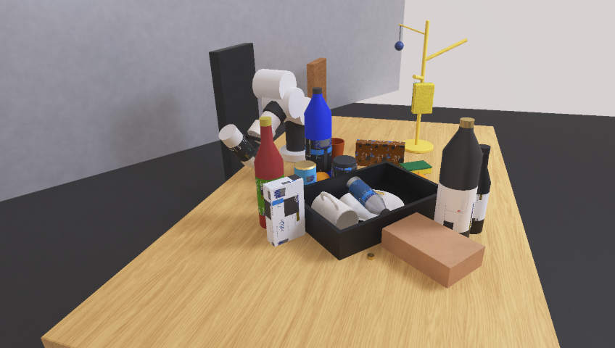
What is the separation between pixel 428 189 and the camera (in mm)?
1120

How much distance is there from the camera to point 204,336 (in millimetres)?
723

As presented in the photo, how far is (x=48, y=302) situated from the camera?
6.776 feet

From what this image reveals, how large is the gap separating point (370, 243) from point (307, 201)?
25.0 centimetres

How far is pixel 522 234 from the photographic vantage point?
3.257 feet

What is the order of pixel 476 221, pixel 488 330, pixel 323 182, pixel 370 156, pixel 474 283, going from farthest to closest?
1. pixel 370 156
2. pixel 323 182
3. pixel 476 221
4. pixel 474 283
5. pixel 488 330

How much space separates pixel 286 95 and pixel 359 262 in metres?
0.613

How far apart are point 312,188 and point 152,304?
0.515 meters

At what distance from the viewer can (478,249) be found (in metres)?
0.854

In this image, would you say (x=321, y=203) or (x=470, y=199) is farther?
(x=321, y=203)

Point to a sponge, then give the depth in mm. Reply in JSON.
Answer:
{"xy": [417, 167], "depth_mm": 1331}

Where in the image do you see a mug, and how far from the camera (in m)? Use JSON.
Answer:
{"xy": [335, 211], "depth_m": 0.980}

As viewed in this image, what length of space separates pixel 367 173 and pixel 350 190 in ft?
0.502

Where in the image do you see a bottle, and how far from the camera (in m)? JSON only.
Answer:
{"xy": [366, 196], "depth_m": 1.047}

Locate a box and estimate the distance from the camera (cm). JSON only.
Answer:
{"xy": [433, 249], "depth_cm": 85.9}

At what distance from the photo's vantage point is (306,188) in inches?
43.73

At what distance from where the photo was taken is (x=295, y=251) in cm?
95.4

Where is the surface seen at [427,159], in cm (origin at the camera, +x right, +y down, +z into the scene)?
(45.2, -5.6, 145.9)

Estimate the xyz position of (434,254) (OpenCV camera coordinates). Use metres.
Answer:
(0.276, 0.175, 0.840)

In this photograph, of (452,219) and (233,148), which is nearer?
(452,219)

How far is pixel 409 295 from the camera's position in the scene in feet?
2.642
